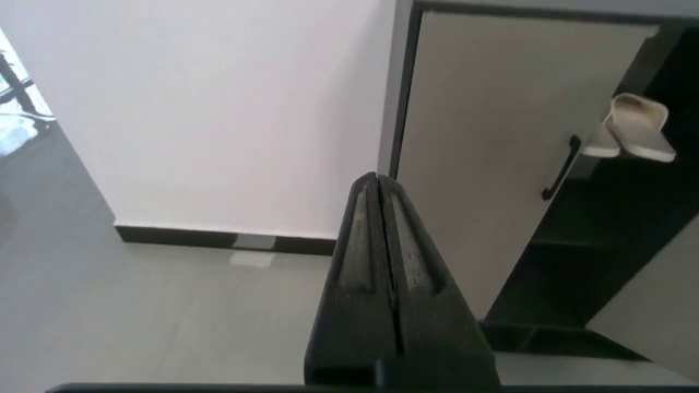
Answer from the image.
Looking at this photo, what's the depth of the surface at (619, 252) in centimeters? 52.8
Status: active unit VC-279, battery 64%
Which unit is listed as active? VC-279
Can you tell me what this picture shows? A dark gripper points toward a white wall and a cabinet holding pale footwear, with a light grey floor below.
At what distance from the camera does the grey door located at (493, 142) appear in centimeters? 35.2
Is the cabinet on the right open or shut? The cabinet is partly open, with its dark inside showing.
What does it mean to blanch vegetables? Boil them briefly, then chill in ice water
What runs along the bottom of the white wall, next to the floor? A dark baseboard
